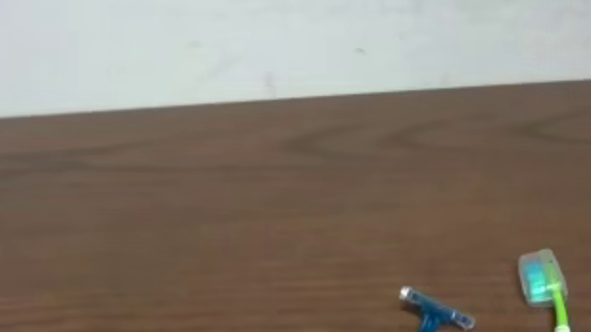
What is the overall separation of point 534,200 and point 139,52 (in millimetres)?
384

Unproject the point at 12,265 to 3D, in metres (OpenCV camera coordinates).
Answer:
(-0.181, 0.066, 0.438)

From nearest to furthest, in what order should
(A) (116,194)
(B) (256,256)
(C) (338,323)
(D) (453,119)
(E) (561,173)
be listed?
(C) (338,323)
(B) (256,256)
(E) (561,173)
(A) (116,194)
(D) (453,119)

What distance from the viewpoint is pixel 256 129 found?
0.577 metres

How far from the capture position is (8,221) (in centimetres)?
48.7

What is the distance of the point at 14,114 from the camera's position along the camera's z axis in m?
0.653

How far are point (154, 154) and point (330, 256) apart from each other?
21.8 centimetres

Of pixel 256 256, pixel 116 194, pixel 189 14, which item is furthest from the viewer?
pixel 189 14

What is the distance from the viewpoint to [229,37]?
598 mm

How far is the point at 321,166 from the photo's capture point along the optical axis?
50.5 cm

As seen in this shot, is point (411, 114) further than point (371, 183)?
Yes

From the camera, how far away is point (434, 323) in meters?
0.332

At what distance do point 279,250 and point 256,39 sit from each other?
25.2 cm

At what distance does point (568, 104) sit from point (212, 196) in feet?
1.095

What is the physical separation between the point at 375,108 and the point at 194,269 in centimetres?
25.6

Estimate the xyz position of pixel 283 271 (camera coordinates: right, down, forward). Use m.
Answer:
(-0.006, 0.067, 0.396)

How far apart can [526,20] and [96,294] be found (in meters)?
0.433

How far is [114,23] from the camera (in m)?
0.599

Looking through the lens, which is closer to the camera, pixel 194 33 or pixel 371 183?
pixel 371 183

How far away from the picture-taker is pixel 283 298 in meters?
0.374

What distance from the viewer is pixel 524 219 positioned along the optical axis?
16.11 inches

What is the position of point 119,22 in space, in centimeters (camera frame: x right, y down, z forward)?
(-15.2, -12.7, 59.9)

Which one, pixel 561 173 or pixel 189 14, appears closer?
pixel 561 173
